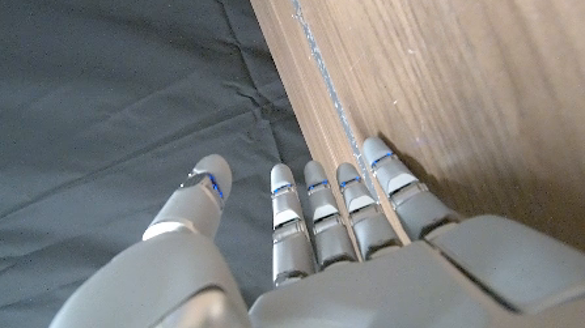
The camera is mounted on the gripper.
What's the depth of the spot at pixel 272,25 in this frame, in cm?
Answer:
36.3 centimetres
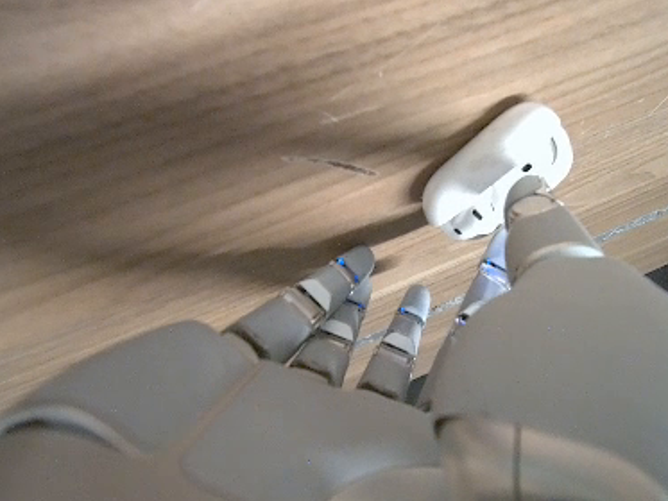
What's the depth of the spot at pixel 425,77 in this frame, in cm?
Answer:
10.4 centimetres
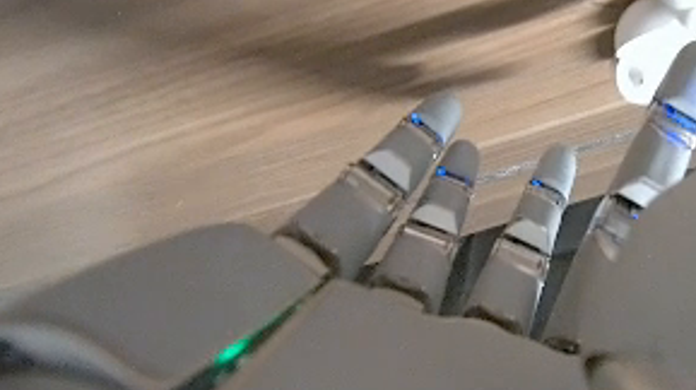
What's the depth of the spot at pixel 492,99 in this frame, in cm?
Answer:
22.7 centimetres
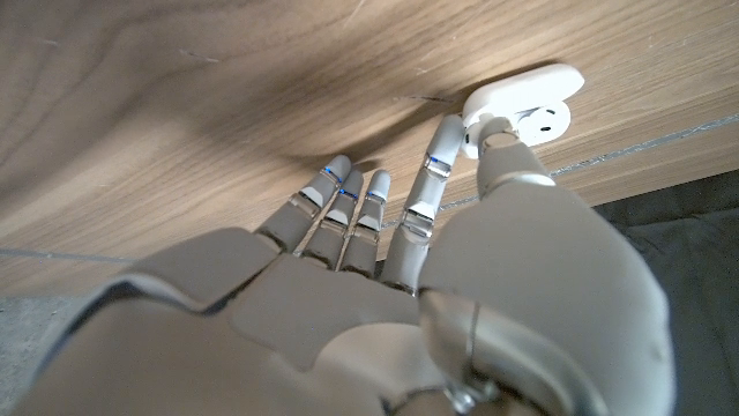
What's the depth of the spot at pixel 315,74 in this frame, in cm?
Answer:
11.6 centimetres
